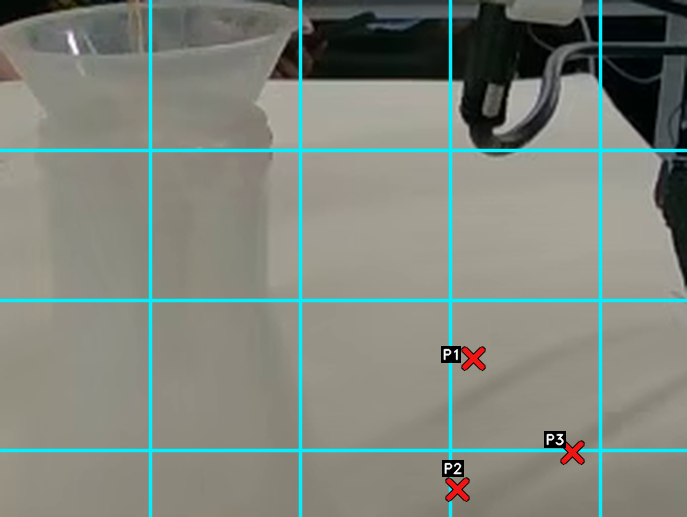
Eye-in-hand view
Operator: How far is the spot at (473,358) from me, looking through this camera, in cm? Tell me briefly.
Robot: Approximately 38.8 cm.
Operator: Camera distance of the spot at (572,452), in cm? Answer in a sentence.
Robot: It's 33.3 cm away.
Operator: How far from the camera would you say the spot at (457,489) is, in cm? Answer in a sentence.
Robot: It's about 31.1 cm away.
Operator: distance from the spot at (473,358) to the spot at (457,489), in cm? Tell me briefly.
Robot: 8.5 cm
